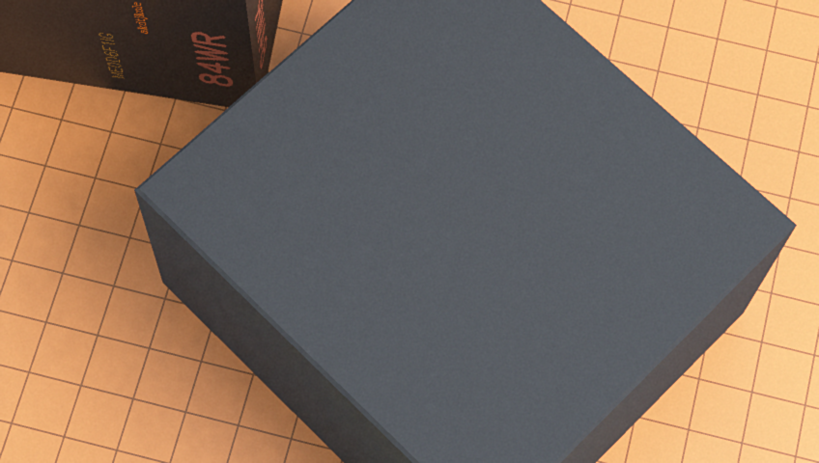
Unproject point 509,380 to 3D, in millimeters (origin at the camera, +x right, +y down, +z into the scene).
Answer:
(19, 29, 360)

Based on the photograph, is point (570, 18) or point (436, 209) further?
point (570, 18)

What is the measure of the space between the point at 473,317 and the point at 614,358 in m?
0.028

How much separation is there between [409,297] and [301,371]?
0.028m

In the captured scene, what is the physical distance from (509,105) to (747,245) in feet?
0.182

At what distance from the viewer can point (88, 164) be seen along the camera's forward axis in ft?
1.433

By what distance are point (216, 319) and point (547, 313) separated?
80mm

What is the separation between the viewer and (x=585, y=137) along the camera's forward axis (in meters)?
0.378

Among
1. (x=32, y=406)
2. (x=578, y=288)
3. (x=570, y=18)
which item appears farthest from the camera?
(x=570, y=18)

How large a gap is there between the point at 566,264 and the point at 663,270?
1.9 cm

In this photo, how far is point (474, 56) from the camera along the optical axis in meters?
0.384

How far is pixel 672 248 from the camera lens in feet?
1.215

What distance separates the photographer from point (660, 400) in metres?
0.419

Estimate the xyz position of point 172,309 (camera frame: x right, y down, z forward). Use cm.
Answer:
(-5.4, 1.8, 42.5)

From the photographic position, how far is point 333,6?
45.3cm

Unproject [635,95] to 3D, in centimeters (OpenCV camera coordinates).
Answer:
(4.6, -2.8, 38.2)

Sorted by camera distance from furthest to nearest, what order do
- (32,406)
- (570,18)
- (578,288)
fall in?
(570,18)
(32,406)
(578,288)

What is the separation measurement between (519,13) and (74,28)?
0.100 meters

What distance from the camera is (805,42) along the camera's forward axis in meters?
0.452

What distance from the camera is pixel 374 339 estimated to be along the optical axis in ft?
1.189

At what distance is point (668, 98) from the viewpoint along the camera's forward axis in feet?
1.463

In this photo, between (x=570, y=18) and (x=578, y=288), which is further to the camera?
(x=570, y=18)
